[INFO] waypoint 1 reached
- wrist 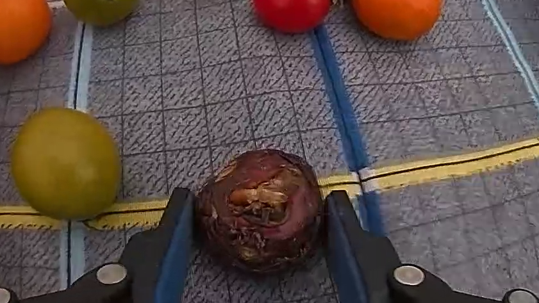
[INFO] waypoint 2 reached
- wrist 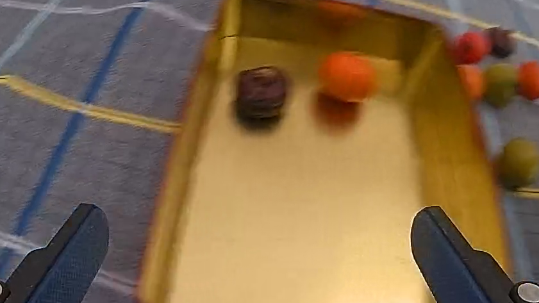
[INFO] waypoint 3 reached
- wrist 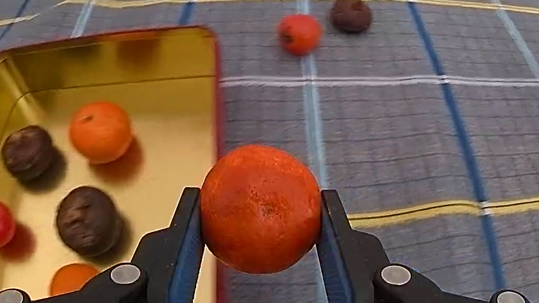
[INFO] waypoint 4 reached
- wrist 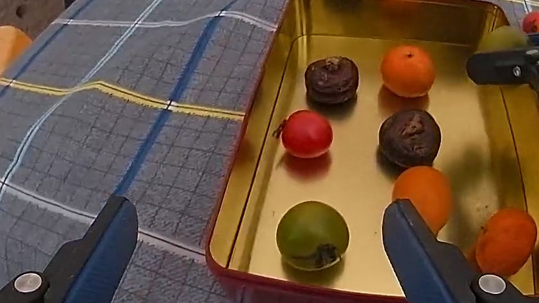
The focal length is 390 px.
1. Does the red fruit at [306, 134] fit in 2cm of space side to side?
No
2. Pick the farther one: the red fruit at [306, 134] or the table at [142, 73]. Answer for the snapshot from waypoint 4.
The table
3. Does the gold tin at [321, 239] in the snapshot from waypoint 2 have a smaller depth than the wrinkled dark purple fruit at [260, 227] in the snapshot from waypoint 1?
No
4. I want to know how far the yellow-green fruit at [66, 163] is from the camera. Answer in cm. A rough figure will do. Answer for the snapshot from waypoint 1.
10cm
